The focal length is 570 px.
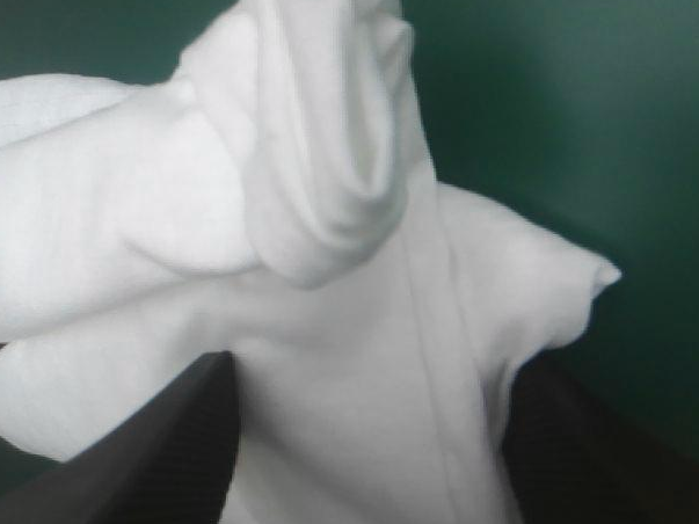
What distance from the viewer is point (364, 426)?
0.401ft

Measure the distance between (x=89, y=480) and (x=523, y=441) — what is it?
0.240ft

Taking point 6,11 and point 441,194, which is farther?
point 6,11

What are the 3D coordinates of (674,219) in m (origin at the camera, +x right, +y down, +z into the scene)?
(0.056, -0.007, 0.100)

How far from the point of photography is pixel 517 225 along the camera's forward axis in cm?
10.2

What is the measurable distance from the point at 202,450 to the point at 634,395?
0.080m

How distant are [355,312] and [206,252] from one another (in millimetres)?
33

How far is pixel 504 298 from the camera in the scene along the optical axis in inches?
4.06

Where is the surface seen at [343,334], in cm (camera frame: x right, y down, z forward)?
(-0.1, 1.5, 11.8)

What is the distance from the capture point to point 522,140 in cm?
11.0

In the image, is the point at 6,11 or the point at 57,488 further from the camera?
the point at 6,11

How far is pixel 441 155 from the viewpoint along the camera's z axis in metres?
0.120

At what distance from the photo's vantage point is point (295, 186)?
8.3 centimetres

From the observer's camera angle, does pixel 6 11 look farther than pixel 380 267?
Yes

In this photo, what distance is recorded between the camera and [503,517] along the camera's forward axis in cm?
11.5

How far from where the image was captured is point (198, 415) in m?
0.099

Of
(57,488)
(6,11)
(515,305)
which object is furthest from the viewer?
(6,11)

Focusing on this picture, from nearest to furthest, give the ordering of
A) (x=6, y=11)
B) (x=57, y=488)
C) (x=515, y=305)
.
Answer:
(x=57, y=488) < (x=515, y=305) < (x=6, y=11)

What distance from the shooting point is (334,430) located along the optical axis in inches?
4.85

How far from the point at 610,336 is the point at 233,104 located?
0.081m

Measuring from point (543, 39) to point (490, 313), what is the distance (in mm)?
51

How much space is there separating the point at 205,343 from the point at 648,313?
0.087 metres

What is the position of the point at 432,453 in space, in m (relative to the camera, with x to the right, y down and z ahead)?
(0.017, 0.040, 0.120)
